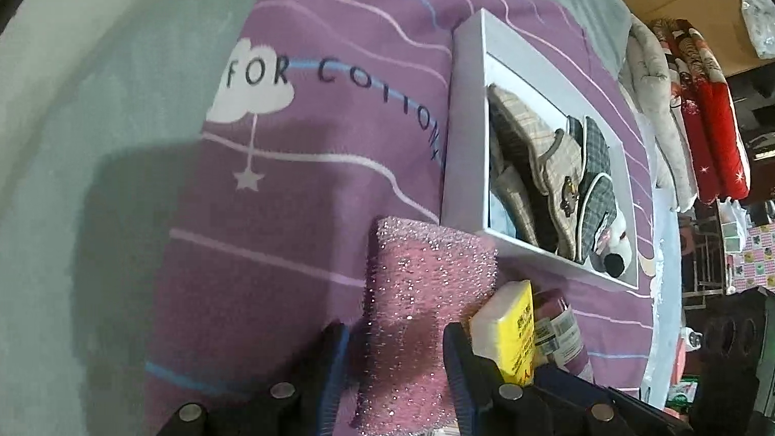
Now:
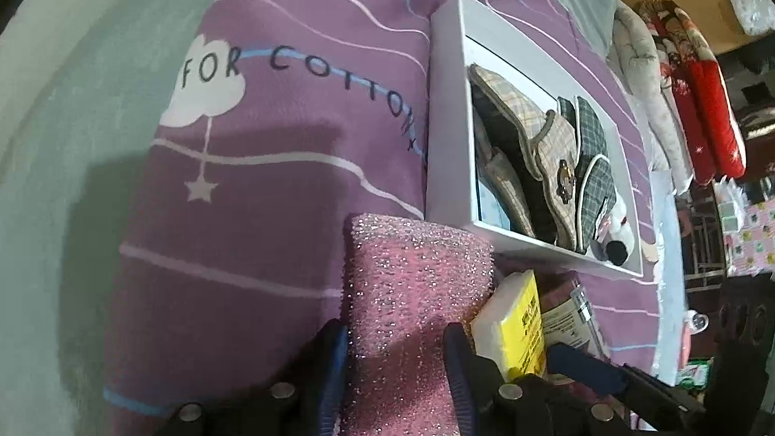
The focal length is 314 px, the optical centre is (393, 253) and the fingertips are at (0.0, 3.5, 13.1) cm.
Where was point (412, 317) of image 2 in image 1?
[427, 312]
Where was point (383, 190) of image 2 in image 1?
[408, 195]
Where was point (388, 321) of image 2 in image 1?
[406, 315]
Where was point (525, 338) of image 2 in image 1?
[519, 340]
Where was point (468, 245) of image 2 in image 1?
[476, 249]
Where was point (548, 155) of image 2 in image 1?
[554, 172]
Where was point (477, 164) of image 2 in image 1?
[490, 176]
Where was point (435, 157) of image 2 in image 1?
[452, 167]
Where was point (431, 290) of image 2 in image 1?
[444, 288]
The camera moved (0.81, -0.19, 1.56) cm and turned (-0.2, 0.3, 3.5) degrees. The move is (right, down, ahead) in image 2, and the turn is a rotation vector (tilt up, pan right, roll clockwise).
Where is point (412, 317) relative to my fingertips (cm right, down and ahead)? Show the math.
In image 1: (427, 312)
Lens distortion: small
With the camera's turn undone = (427, 312) rotated by (0.2, -0.3, -3.5) degrees = (429, 309)
Parallax in x = 429 − 412 = 17 px
Pixels from centre = 429 − 393 = 36 px
Depth = (focal length × move right − pixels from centre × move ahead) ÷ parallax = (314 × 0.81 − 36 × 1.56) ÷ 17 = (254.34 − 56.16) ÷ 17 = 198.18 ÷ 17 = 11.7 cm
Right of the camera = (x − centre x) × depth ÷ focal length = (412 − 393) × 11.7 ÷ 314 = 0.7 cm
Down from the camera = (y − centre y) × depth ÷ focal length = (317 − 253) × 11.7 ÷ 314 = 2.4 cm
From the fingertips = (right, down, depth) − fingertips = (0.7, 2.4, 11.7) − (0.0, 3.5, 13.1) = (0.7, -1.1, -1.4) cm
If I closed now, would that point be between the fingertips? maybe
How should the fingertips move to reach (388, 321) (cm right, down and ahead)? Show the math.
In image 1: (406, 315)
Lens distortion: small
With the camera's turn undone = (406, 315) rotated by (0.2, -0.3, -3.5) degrees = (408, 313)
Parallax in x = 408 − 388 = 20 px
Pixels from centre = 408 − 393 = 15 px
Depth = (focal length × move right − pixels from centre × move ahead) ÷ parallax = (314 × 0.81 − 15 × 1.56) ÷ 20 = (254.34 − 23.4) ÷ 20 = 230.94 ÷ 20 = 11.5 cm
Right of the camera = (x − centre x) × depth ÷ focal length = (388 − 393) × 11.5 ÷ 314 = -0.2 cm
Down from the camera = (y − centre y) × depth ÷ focal length = (321 − 253) × 11.5 ÷ 314 = 2.5 cm
From the fingertips = (right, down, depth) − fingertips = (-0.2, 2.5, 11.5) − (0.0, 3.5, 13.1) = (-0.2, -1.0, -1.6) cm
If I closed now, would that point be between the fingertips? maybe
